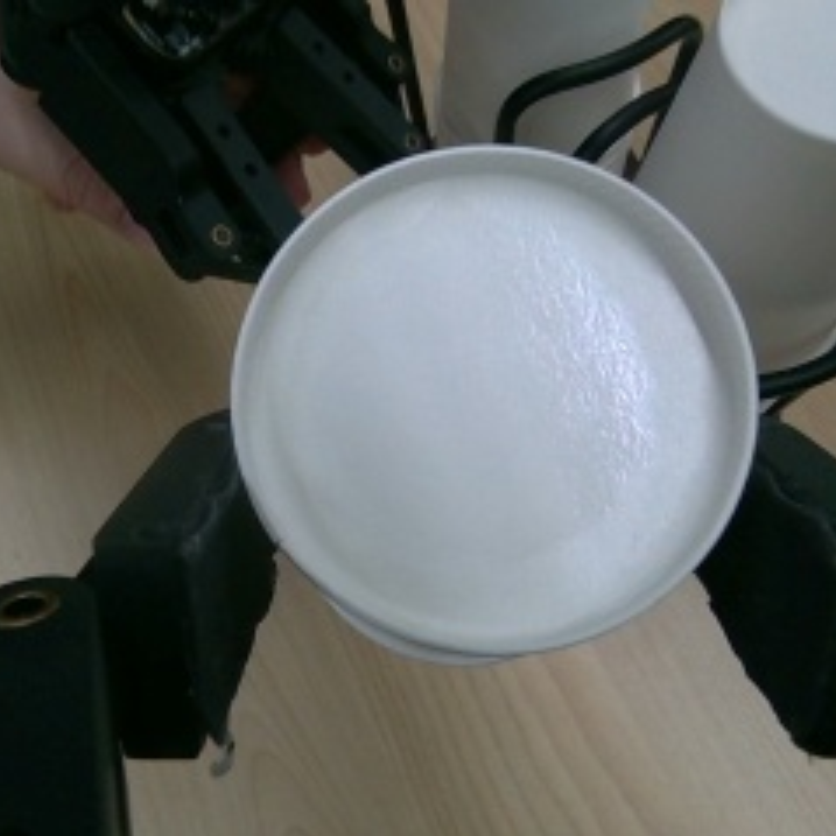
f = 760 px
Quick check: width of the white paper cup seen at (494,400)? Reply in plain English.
Just about 5.6cm.
